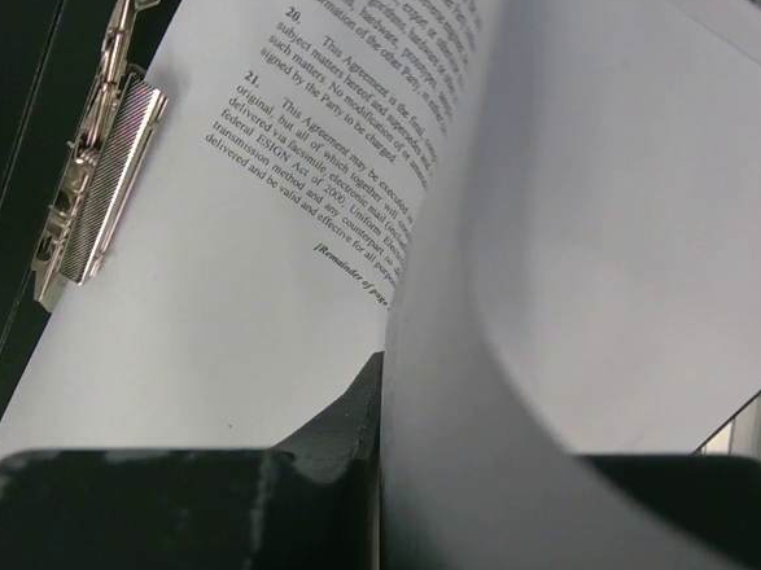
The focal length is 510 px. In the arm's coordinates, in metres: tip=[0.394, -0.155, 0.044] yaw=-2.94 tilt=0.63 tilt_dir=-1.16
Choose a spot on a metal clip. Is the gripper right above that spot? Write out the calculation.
Metal clip: pixel (126, 106)
Spot straight below the gripper: (411, 329)
Error right in the image ≈ -0.092 m
Error up in the image ≈ 0.075 m
Image right, in the arm's axes = (cos(yaw), sin(yaw)) = (cos(-2.94), sin(-2.94)) = (-0.980, -0.200)
Image up, in the arm's axes = (-sin(yaw), cos(yaw)) = (0.200, -0.980)
Move = error right · image right + error up · image up = -0.092 · (-0.980, -0.200) + 0.075 · (0.200, -0.980) = (0.105, -0.055) m
Goal = tip + move = (0.394, -0.155) + (0.105, -0.055) = (0.499, -0.210) m
Length of the move = √(0.105² + (-0.055)²) = 0.119 m
Lined up (within 0.02 m)? 0.119 ≥ 0.02, so no
